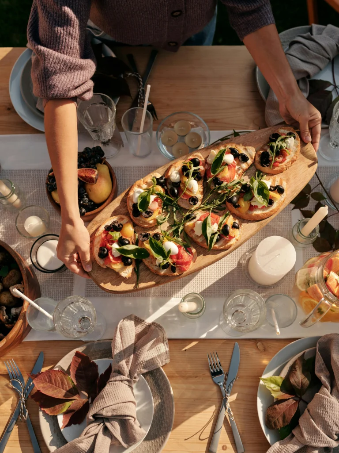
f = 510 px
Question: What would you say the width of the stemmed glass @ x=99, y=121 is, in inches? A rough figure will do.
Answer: 3

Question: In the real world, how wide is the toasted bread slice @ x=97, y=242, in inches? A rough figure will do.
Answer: 3

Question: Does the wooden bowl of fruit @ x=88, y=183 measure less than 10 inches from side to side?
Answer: Yes

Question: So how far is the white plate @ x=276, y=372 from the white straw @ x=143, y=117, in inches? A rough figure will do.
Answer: 23

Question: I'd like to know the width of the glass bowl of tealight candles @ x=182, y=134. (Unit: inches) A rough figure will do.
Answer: 5

